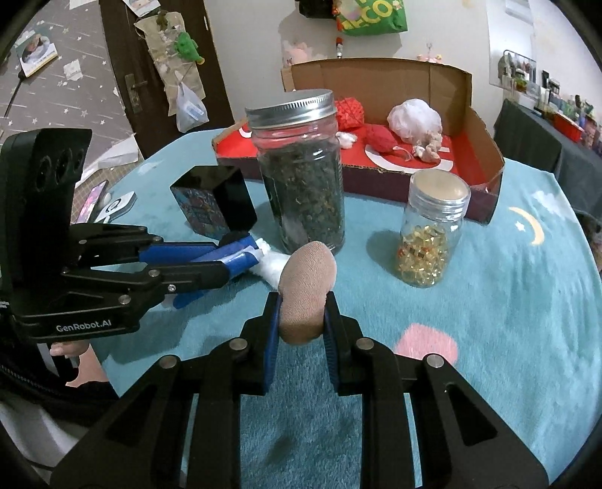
farther of the spot at x=231, y=192 and the spot at x=146, y=163 - The spot at x=146, y=163.
camera-to-spot at x=352, y=272 distance - 178 mm.
viewer distance to the spot at x=272, y=193 - 155 mm.
the spot at x=349, y=236 distance from lens - 206 mm.
the spot at x=349, y=236–the spot at x=231, y=192 distance - 113 mm.
point-to-point distance the spot at x=101, y=222–the spot at x=272, y=193 - 382 mm.
